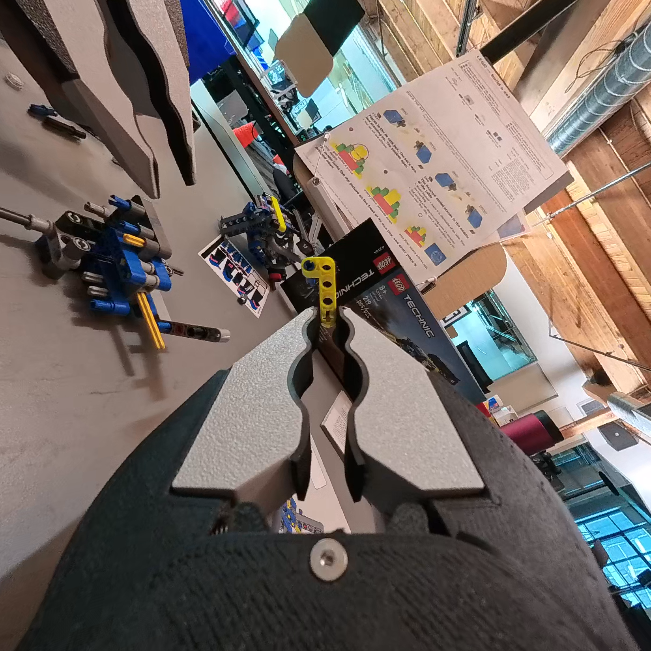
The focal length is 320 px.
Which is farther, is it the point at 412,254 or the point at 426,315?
the point at 412,254

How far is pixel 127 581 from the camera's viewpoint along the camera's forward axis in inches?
1.91

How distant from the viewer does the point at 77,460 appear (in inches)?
4.65

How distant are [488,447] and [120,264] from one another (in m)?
0.17

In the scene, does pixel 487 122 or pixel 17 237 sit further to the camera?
pixel 487 122

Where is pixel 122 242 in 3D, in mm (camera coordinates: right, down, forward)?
(-99, -40, 159)

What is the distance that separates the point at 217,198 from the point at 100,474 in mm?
355

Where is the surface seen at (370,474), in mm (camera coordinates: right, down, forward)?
(10, 33, 68)

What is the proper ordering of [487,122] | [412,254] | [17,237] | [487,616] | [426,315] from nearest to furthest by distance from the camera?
[487,616] < [17,237] < [426,315] < [412,254] < [487,122]

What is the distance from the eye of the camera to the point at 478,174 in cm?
53.5

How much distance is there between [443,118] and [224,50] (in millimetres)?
380

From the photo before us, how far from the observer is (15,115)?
0.19 m

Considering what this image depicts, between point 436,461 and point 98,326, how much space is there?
16.7 cm

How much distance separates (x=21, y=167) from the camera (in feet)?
0.58

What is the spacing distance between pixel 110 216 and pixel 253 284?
0.18 metres

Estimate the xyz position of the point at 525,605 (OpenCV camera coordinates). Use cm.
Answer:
(2.8, 4.0, 4.3)

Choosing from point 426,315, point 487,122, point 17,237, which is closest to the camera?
point 17,237

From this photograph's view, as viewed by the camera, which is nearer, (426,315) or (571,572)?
(571,572)

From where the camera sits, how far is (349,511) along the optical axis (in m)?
0.26

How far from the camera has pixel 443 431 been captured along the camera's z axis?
0.07 metres

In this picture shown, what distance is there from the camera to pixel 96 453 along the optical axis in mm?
125

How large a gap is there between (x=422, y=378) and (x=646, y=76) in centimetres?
314.9

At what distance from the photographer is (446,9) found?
15.978 feet
